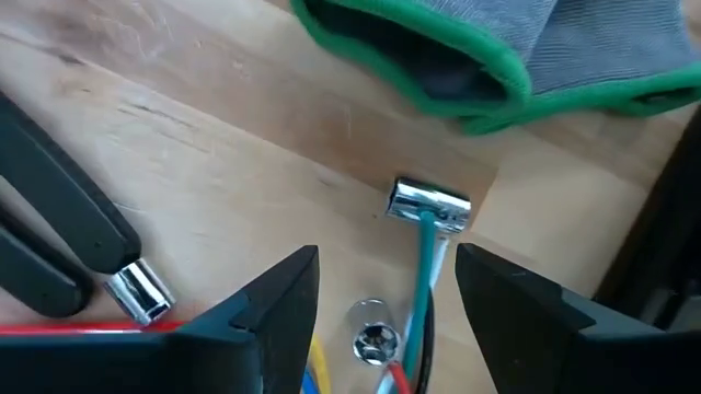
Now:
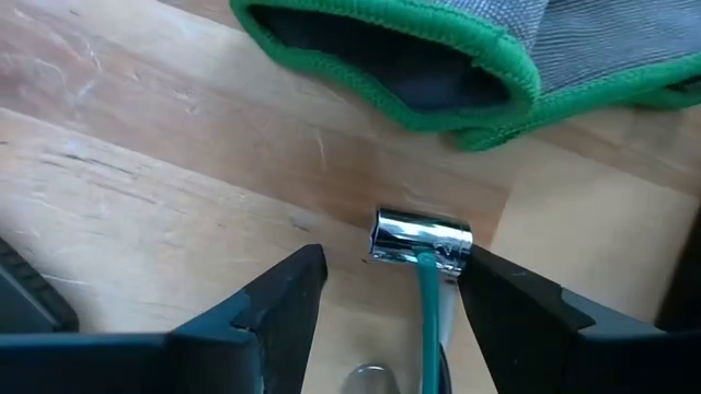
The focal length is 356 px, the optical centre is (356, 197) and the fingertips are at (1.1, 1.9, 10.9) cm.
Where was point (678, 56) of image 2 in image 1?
[643, 75]
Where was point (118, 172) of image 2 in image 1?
[179, 124]
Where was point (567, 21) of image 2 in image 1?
[562, 34]
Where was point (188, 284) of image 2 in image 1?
[232, 221]
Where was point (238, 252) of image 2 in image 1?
[272, 199]
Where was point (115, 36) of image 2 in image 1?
[185, 8]
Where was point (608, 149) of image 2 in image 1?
[581, 143]
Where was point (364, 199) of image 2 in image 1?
[379, 164]
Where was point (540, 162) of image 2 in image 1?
[525, 149]
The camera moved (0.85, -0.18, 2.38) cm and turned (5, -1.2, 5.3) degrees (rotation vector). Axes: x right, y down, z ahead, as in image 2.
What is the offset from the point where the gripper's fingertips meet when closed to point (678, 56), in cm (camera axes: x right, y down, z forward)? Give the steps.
In image 1: (643, 75)
Lens distortion: small
Without the rotation = (643, 75) rotated by (-5, 1.2, -5.3) degrees = (636, 81)
Disparity in x = 636 - 678 = -42 px
Pixels from centre = 636 - 356 = 280 px
Depth = (focal length * move right - pixels from centre * move ahead) / disparity = (356 * 0.85 - 280 * 2.38) / (-42) = (302.6 - 666.4) / (-42) = -363.8 / (-42) = 8.7 cm
Right of the camera = (x - centre x) * depth / focal length = (678 - 356) * 8.7 / 356 = 7.9 cm
Down from the camera = (y - centre y) * depth / focal length = (56 - 197) * 8.7 / 356 = -3.4 cm
Offset = (right, down, depth) - fingertips = (7.9, -3.4, 8.7) - (1.1, 1.9, 10.9) = (6.8, -5.3, -2.2) cm
Between the fingers? no
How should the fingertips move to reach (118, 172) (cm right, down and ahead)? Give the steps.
In image 1: (179, 124)
Lens distortion: small
Without the rotation = (179, 124) rotated by (-5, 1.2, -5.3) degrees = (186, 172)
Disparity in x = 186 - 118 = 68 px
Pixels from centre = 186 - 356 = -170 px
Depth = (focal length * move right - pixels from centre * move ahead) / disparity = (356 * 0.85 - (-170) * 2.38) / 68 = (302.6 - (-404.6)) / 68 = 707.2 / 68 = 10.4 cm
Right of the camera = (x - centre x) * depth / focal length = (118 - 356) * 10.4 / 356 = -7.0 cm
Down from the camera = (y - centre y) * depth / focal length = (172 - 197) * 10.4 / 356 = -0.7 cm
Offset = (right, down, depth) - fingertips = (-7.0, -0.7, 10.4) - (1.1, 1.9, 10.9) = (-8.1, -2.6, -0.5) cm
Between the fingers? no
